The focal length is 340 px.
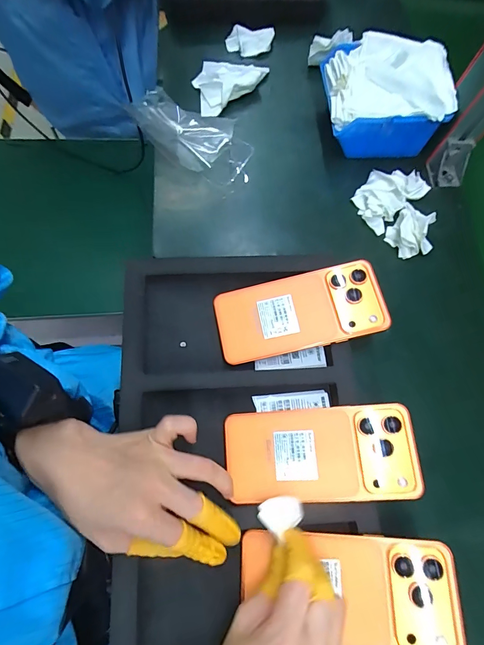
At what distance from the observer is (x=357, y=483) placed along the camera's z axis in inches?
11.22

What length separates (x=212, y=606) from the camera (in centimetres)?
27.8

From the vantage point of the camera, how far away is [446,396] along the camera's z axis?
1.171 feet

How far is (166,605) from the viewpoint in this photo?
275 mm

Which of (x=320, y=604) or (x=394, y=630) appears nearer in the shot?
(x=320, y=604)

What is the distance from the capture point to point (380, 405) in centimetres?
30.0

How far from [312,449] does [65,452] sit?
200 millimetres

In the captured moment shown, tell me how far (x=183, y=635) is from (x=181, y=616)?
0.48 inches

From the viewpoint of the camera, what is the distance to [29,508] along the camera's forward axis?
210 millimetres

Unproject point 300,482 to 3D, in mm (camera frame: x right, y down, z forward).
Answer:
(50, 139, 293)

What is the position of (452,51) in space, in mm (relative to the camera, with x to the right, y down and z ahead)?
(361, -465, 580)

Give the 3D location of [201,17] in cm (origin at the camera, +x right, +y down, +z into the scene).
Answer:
(-6.0, -45.1, 50.0)

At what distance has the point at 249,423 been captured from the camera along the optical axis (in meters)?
0.312

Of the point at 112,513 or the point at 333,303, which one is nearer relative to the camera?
the point at 112,513

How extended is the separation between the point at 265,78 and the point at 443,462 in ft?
1.707

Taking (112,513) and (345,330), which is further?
(345,330)

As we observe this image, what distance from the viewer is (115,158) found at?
0.676m

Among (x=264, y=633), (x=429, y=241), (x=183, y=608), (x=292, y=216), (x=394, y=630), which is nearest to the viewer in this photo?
(x=264, y=633)

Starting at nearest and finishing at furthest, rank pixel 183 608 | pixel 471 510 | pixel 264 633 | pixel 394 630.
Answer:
1. pixel 264 633
2. pixel 394 630
3. pixel 183 608
4. pixel 471 510

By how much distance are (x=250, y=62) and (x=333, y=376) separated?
17.49 inches

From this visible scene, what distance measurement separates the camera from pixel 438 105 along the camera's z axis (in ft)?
1.207

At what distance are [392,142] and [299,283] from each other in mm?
231

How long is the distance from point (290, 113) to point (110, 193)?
419 millimetres
